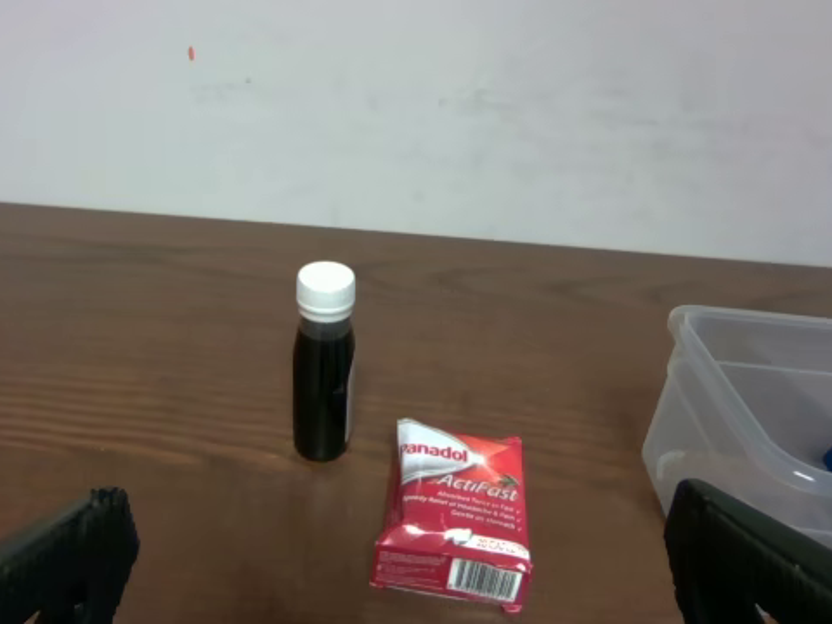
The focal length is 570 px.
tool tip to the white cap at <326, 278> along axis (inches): 7.4
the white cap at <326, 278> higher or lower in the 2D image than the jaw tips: higher
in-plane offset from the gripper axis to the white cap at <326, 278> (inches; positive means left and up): 1.2, -1.4
